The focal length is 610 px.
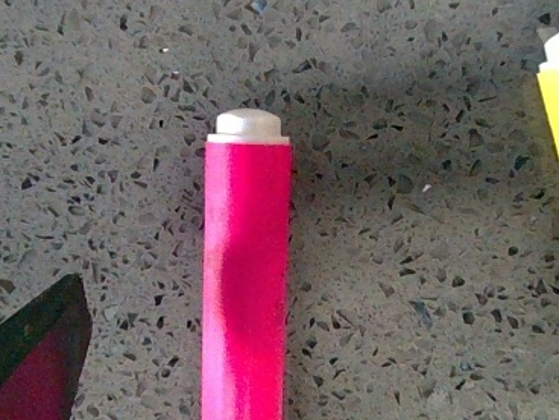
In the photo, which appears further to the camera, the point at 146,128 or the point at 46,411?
the point at 146,128

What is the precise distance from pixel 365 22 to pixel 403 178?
29mm

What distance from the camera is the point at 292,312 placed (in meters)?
0.117

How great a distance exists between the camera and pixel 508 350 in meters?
0.111

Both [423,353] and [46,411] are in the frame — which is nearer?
[46,411]

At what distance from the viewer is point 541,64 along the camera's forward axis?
0.099 m

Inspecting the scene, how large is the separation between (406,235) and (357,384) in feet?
0.096

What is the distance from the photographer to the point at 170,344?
0.120 m

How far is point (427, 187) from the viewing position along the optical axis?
0.362ft

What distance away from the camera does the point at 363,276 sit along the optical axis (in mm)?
114

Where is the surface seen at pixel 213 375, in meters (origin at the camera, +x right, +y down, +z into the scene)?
(-0.012, 0.029, 0.109)

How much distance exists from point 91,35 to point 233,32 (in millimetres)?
28

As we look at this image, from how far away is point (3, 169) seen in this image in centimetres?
12.1

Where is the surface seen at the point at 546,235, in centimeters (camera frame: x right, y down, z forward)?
(4.7, 0.4, 10.8)

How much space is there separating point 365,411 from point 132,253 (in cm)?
5.3

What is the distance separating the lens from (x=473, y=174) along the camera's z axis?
10.9 centimetres

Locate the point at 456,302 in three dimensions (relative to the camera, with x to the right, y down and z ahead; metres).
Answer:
(0.032, 0.017, 0.112)

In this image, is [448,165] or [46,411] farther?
[448,165]

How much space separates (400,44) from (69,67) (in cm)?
6.4

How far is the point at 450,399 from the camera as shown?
0.373 feet
